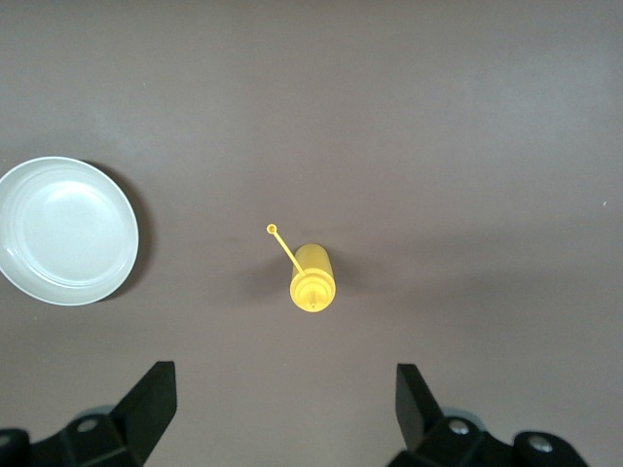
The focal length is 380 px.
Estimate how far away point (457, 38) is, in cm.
48.2
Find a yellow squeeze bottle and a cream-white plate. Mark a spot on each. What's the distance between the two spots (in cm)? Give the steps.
Yellow squeeze bottle: pixel (312, 286), depth ≈ 37.9 cm
Cream-white plate: pixel (68, 219), depth ≈ 50.6 cm
Offset across the image ≈ 33.9 cm
Depth offset = 50.6 − 37.9 = 12.7 cm
Total distance = √(offset across the image² + depth offset²) = √(33.9² + 12.7²) = 36.2 cm
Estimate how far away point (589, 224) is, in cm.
52.6
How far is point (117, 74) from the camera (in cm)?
48.2
